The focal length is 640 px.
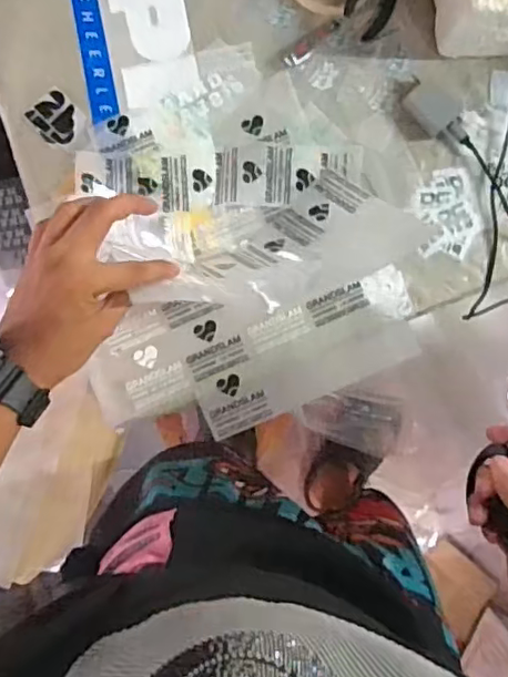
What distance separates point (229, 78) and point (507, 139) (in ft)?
0.93

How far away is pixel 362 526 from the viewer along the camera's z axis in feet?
2.47

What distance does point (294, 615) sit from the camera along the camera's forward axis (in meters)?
0.36

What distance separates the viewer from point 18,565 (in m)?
0.94

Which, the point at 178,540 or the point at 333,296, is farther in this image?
the point at 333,296

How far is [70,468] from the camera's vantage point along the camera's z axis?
945mm

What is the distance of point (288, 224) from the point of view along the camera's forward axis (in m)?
0.62

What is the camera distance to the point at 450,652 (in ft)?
1.93

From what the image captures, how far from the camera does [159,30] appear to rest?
0.62 m

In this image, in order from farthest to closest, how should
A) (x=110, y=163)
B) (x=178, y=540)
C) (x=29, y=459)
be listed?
1. (x=29, y=459)
2. (x=110, y=163)
3. (x=178, y=540)

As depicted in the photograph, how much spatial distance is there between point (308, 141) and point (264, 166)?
54mm

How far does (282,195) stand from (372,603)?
14.77 inches

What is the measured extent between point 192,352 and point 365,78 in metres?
0.33

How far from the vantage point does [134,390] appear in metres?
0.63

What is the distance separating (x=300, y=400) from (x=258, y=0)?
0.41m

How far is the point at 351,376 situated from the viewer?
2.117 ft

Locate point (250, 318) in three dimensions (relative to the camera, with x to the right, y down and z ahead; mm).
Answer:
(-4, -22, 625)

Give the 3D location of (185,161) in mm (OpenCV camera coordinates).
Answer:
(-69, -180, 626)

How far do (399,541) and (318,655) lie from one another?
421 millimetres

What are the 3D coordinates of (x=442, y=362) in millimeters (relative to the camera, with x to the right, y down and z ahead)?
(261, 29, 914)

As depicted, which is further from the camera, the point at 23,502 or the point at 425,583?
the point at 23,502

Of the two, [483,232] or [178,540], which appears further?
[483,232]

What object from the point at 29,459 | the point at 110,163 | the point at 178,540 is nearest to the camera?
the point at 178,540
